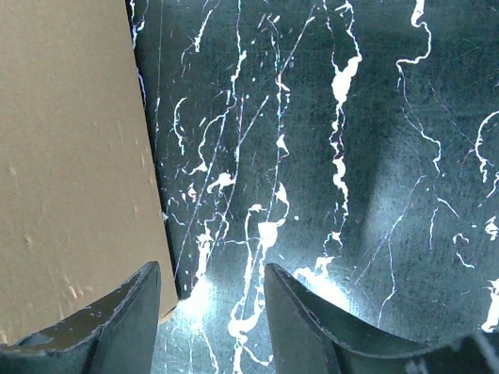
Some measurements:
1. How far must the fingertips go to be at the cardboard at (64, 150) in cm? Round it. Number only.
11
